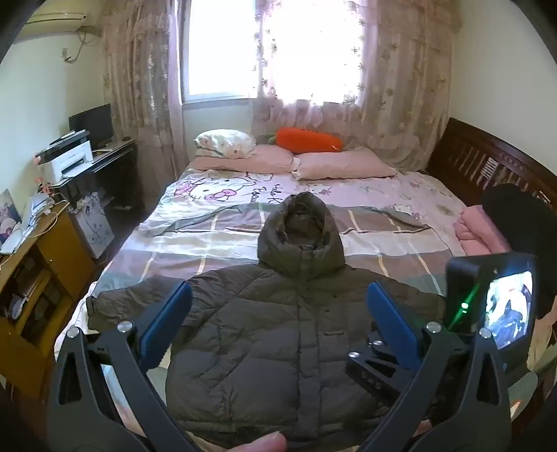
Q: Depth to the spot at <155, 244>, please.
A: Close to 86.7 cm.
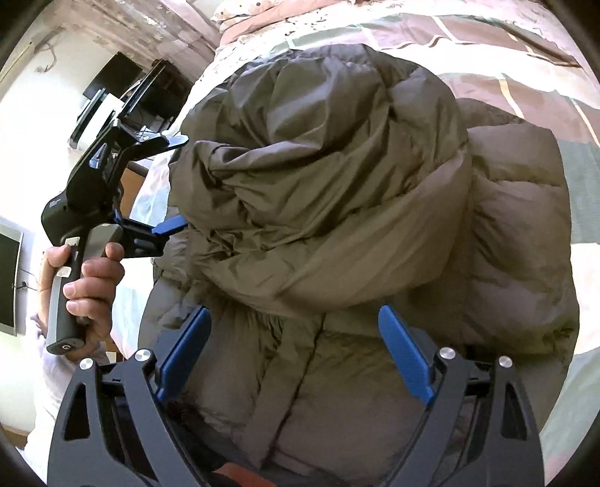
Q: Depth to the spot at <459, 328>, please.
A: Close to 15.4 cm.
